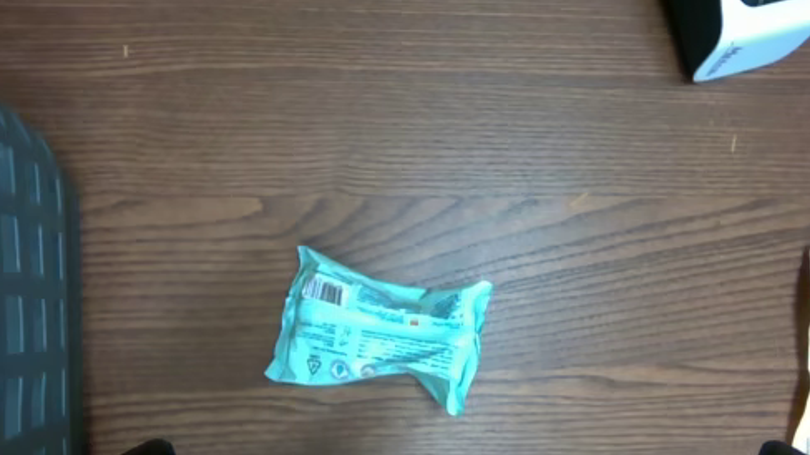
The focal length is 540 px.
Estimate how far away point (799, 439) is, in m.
0.40
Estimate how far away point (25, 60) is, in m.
0.34
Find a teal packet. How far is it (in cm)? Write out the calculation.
Position in the image: (367, 327)
Endpoints: (284, 312), (479, 350)
Span in the image = √((479 - 284)² + (350 - 312)²) = 199 px
True span ≈ 12.4 cm
Depth = focal length · true span / span in the image = 540 · 12.4 / 199 = 33.6 cm
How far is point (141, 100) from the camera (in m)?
0.34
